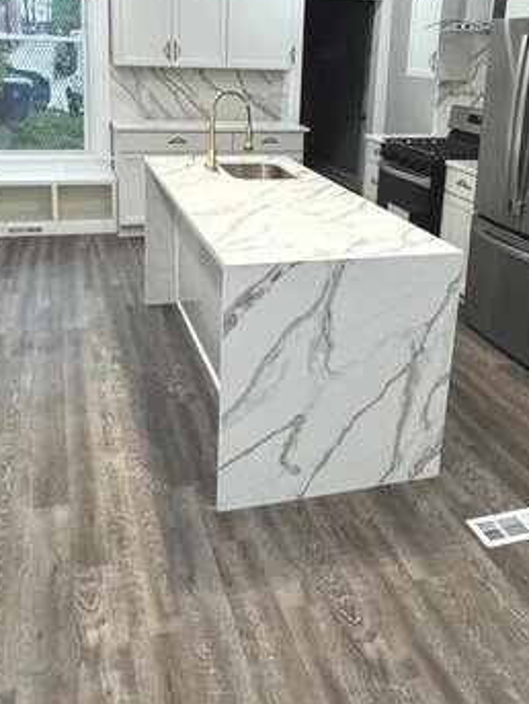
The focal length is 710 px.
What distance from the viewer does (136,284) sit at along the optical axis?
181 inches

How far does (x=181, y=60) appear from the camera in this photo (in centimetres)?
526

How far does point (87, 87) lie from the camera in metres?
5.43

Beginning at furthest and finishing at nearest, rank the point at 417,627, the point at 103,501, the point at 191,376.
the point at 191,376 → the point at 103,501 → the point at 417,627

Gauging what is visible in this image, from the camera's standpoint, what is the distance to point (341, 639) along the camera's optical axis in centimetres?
215

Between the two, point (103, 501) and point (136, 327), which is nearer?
point (103, 501)

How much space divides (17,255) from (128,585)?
3.43 meters

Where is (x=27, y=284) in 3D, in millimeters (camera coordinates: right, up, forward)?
(-1519, 485, 4569)

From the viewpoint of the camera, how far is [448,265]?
245 cm

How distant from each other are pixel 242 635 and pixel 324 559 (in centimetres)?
40

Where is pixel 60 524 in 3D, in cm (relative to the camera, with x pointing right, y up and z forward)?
(-68, -54, 253)

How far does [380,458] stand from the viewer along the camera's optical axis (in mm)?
2745

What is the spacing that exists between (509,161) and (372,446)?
178cm

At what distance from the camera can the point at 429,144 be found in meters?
4.79

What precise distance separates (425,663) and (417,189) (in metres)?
3.20

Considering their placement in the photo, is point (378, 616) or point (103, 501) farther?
point (103, 501)

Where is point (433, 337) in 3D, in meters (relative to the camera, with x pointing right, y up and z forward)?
(0.62, 0.08, 2.58)

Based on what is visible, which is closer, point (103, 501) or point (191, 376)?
point (103, 501)

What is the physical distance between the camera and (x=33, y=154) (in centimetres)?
559

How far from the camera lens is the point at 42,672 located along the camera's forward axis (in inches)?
79.4

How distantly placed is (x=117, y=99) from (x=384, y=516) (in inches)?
165

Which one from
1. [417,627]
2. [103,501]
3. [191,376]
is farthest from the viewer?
[191,376]

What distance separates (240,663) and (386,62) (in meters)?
5.30
